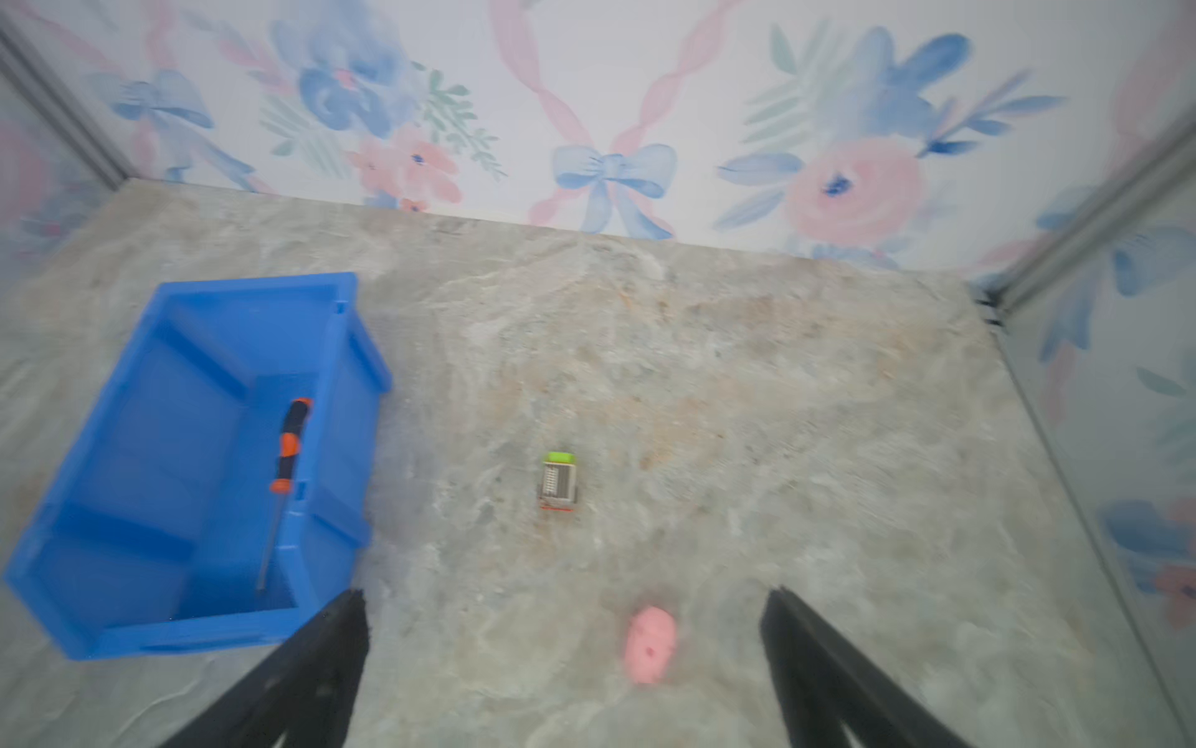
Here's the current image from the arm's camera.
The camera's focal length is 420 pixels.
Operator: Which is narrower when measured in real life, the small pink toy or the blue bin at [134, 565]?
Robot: small pink toy
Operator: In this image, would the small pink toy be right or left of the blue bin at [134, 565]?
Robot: right
